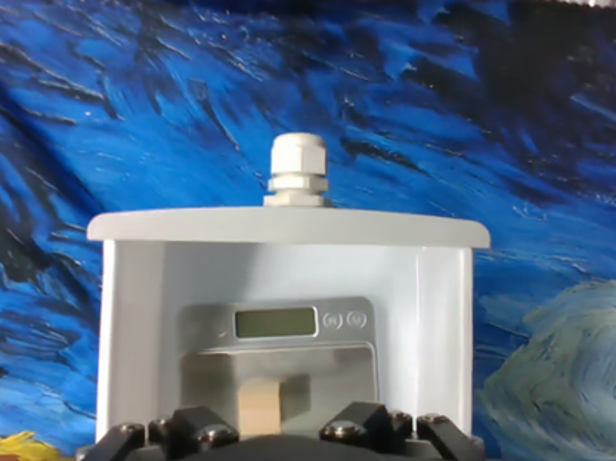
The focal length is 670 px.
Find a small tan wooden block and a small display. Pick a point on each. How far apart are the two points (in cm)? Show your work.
Small tan wooden block: at (259, 395), depth ≈ 33.9 cm
Small display: at (275, 322), depth ≈ 35.3 cm
Difference in the image plane ≈ 3.6 cm
Depth difference = 35.3 − 33.9 = 1.4 cm
Distance = √(difference in the image plane² + depth difference²) = √(3.6² + 1.4²) = 3.9 cm
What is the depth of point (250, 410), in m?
0.334
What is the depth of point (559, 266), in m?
0.463
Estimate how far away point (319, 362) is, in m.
0.349
